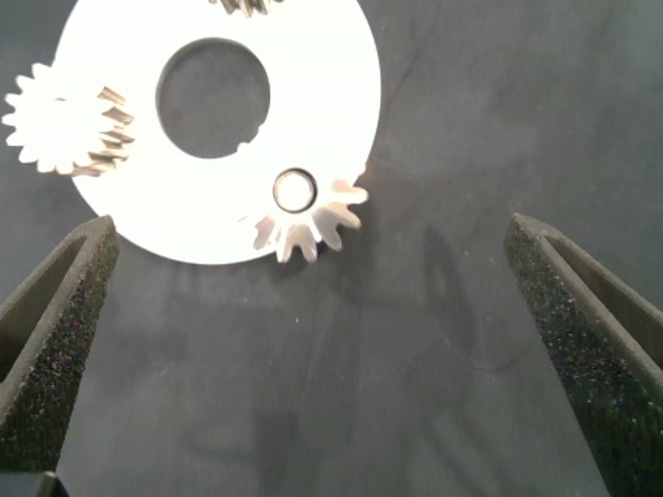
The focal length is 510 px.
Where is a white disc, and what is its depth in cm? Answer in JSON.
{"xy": [183, 201], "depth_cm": 21.7}
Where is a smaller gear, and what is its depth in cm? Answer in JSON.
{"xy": [73, 137], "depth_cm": 19.1}
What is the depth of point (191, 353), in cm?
22.7
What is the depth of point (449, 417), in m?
0.21
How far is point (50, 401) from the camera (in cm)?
8.7
